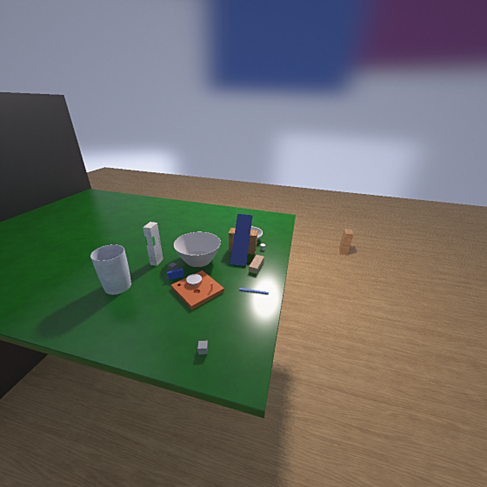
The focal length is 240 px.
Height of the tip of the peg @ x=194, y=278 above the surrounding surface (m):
0.015
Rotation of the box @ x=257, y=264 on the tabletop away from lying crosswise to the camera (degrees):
69
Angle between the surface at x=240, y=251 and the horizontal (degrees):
44
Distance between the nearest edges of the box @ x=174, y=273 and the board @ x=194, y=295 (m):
0.029
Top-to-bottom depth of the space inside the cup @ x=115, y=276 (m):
0.138
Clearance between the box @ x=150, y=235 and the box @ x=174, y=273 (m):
0.103
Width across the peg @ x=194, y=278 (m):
0.053
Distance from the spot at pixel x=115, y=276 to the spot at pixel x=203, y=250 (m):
0.368
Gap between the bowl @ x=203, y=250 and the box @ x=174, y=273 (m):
0.038
